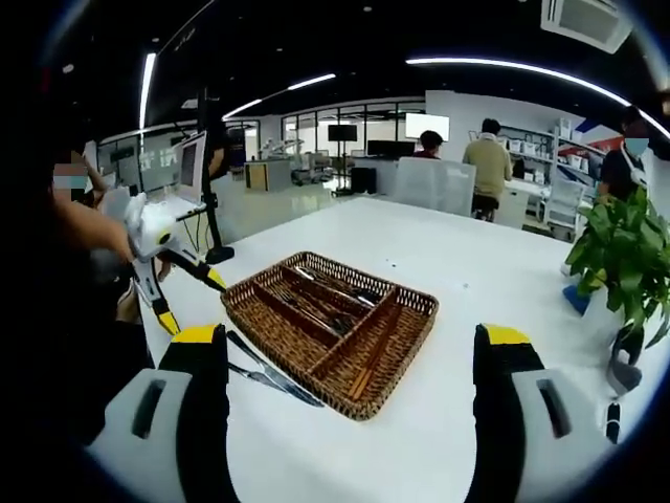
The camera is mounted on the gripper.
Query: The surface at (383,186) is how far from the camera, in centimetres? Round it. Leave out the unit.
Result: 469
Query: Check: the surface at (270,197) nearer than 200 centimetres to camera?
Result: no
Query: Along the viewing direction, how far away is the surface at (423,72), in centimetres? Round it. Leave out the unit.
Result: 376
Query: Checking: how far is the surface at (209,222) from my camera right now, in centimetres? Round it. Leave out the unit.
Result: 81
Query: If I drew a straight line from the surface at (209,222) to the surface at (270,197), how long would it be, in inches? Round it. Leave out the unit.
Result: 156
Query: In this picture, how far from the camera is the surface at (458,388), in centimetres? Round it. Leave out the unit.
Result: 24
